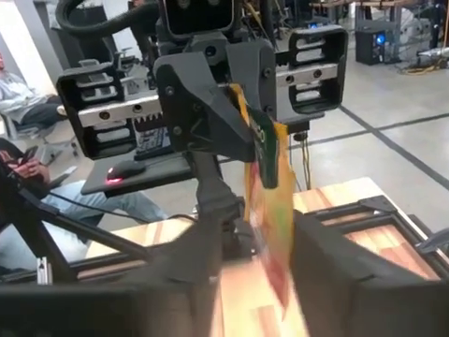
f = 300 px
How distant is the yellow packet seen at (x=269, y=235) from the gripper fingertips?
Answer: Roughly 0.4 in.
